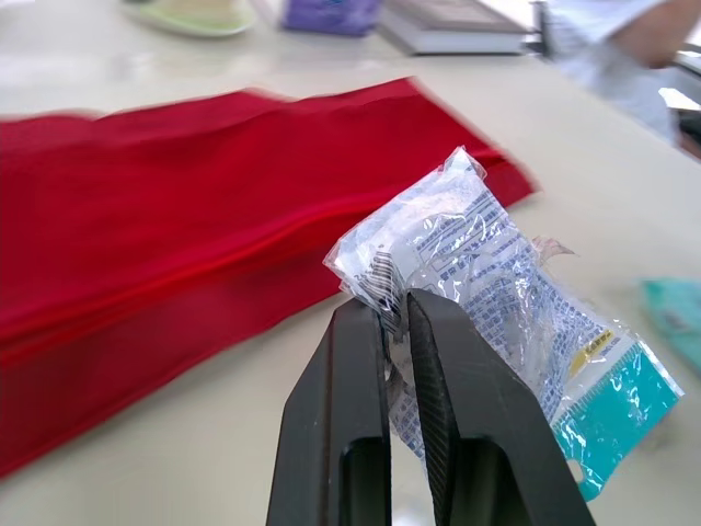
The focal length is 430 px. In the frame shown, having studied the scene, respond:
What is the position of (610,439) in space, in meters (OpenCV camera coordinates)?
(0.079, 0.053, 0.129)

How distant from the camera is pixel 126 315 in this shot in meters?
0.186

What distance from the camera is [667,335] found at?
28.6cm

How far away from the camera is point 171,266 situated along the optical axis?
207 mm

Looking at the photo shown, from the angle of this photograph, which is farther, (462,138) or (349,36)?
(349,36)

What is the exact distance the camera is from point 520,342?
0.116m

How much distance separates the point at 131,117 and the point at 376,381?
11.10 inches

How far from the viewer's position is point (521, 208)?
14.42 inches

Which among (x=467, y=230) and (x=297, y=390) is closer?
(x=297, y=390)

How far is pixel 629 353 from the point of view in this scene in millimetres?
135

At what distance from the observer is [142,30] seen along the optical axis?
0.385m

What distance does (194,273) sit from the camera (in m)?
0.208

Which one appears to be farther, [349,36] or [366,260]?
[349,36]

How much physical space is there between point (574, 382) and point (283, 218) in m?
0.174

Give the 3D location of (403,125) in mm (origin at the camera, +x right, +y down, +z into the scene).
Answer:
(46, -123, 379)

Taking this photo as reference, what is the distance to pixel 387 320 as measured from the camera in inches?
3.96

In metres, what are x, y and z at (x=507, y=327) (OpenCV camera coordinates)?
(0.042, 0.017, 0.115)

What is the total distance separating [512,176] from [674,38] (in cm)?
69.9

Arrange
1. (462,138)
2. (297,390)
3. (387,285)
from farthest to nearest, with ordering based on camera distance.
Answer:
1. (462,138)
2. (387,285)
3. (297,390)

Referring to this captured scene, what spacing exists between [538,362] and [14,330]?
0.189 meters

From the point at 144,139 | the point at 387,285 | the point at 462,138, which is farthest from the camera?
the point at 462,138

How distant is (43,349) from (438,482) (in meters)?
0.169

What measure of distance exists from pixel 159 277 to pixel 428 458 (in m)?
0.169
